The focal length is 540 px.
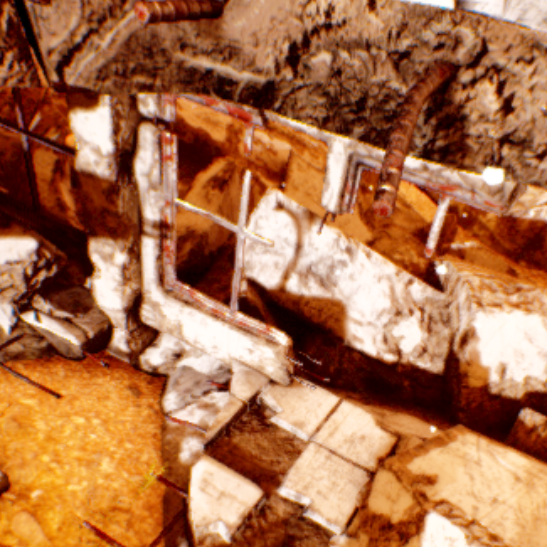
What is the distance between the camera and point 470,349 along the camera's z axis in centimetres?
474

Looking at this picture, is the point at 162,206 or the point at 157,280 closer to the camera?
the point at 162,206

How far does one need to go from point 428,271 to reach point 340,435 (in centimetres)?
258

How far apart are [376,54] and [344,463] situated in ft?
10.1

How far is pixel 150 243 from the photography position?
4452mm

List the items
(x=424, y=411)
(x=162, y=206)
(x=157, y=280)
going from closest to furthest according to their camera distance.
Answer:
1. (x=162, y=206)
2. (x=157, y=280)
3. (x=424, y=411)

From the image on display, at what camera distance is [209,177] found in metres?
6.11

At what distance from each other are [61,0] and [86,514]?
345cm

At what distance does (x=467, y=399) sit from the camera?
15.6ft

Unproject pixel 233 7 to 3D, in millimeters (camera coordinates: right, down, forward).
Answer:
(-75, -545, 1279)

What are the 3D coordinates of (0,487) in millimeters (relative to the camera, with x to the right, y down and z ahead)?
(-1795, 1441, 3572)

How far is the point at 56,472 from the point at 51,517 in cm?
36

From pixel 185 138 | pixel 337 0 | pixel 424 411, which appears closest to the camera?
pixel 337 0

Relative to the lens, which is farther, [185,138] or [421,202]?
[421,202]

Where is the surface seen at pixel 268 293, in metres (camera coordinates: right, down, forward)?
(-0.03, 0.23, 5.00)

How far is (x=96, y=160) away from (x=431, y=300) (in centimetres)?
317

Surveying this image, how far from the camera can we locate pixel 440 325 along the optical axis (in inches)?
205

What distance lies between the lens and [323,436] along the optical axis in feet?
12.8

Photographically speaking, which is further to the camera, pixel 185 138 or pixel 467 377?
pixel 185 138

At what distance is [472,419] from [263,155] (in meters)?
5.07

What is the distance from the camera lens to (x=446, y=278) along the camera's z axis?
5.33m

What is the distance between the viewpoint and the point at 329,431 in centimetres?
394

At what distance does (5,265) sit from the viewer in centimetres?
434
